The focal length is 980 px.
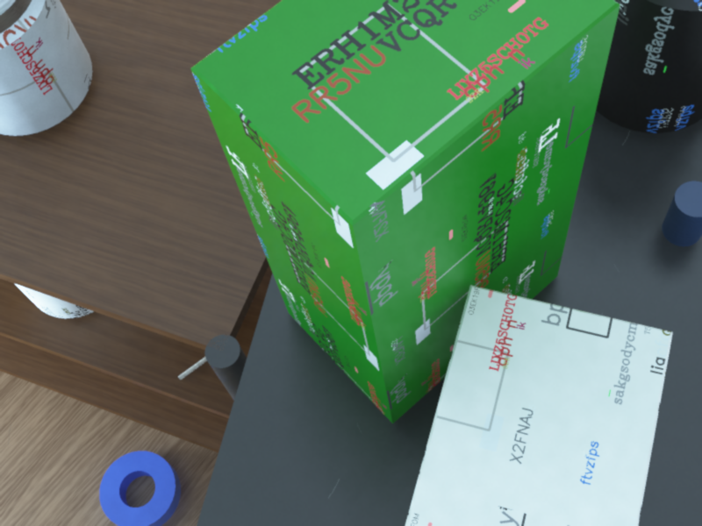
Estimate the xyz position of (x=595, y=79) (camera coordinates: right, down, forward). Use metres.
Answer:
(0.071, -0.053, 0.284)

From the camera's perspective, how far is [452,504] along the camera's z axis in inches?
11.91

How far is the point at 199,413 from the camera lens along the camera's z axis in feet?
2.899

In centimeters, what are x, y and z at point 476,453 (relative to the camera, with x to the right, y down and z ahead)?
(3.9, 6.0, 30.8)

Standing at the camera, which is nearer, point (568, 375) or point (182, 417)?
point (568, 375)

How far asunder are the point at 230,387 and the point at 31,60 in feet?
0.727

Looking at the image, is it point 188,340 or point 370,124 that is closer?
point 370,124

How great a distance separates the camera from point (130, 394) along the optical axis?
0.898 metres

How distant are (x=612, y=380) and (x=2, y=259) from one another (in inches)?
15.81

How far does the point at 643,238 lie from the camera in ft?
1.377

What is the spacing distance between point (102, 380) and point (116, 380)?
0.043 ft

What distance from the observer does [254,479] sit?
39.1 cm

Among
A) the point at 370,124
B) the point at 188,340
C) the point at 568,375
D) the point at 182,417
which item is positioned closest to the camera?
the point at 370,124

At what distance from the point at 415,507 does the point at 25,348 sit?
2.310ft

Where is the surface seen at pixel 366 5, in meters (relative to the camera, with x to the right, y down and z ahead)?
(0.004, -0.070, 0.265)

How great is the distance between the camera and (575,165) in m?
0.327

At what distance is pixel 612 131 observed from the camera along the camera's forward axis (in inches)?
17.46

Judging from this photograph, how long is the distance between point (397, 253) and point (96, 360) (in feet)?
1.678

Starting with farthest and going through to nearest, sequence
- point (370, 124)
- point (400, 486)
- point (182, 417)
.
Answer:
point (182, 417)
point (400, 486)
point (370, 124)

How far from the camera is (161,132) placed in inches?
24.24

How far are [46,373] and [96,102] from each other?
37.0 centimetres

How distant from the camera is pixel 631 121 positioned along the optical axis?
431 millimetres

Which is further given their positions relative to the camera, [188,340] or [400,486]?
[188,340]
